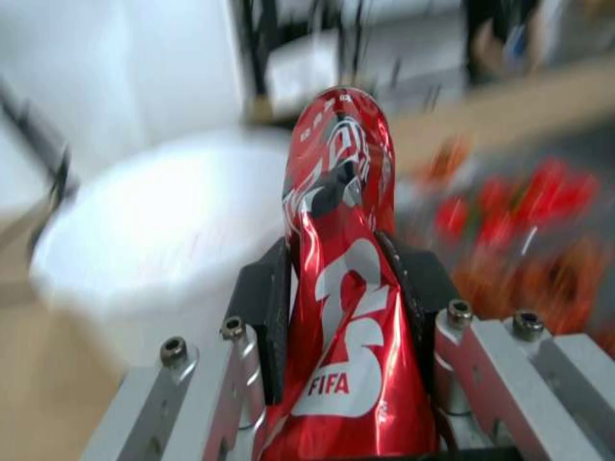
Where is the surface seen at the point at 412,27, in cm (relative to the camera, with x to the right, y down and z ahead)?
(89.7, -132.6, 267.5)

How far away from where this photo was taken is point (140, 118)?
1.840ft

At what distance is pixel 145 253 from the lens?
0.36 m

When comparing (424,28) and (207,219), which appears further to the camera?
(424,28)

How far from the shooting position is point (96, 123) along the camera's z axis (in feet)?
1.81

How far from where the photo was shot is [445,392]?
81 mm

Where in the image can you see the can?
[343,256]

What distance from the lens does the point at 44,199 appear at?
1.929 ft

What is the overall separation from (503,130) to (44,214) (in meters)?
0.85

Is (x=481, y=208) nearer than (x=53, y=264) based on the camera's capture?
No

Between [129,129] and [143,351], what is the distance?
1.521 ft

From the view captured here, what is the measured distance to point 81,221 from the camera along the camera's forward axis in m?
0.30

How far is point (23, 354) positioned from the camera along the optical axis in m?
0.32

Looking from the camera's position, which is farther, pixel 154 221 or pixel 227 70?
pixel 227 70

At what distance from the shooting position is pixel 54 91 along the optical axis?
0.52 m

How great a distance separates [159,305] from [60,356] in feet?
0.70

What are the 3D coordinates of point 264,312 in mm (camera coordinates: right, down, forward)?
(-12, 17, 87)

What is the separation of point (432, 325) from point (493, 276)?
226 millimetres
